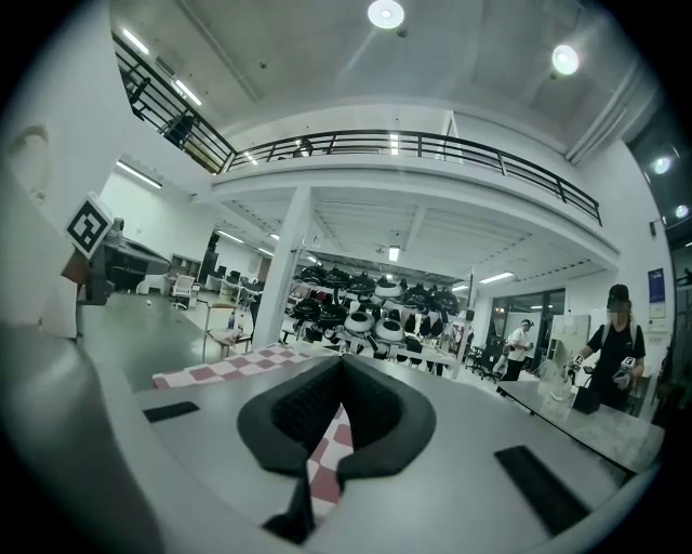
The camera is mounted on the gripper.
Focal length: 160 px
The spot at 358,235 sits 3.77 m from the camera.
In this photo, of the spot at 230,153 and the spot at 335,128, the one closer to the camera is the spot at 230,153.
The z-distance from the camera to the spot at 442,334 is 1.86 m.
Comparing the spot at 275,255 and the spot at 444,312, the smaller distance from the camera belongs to the spot at 444,312.
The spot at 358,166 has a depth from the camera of 1.76 m.
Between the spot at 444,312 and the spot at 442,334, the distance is 0.73 m.
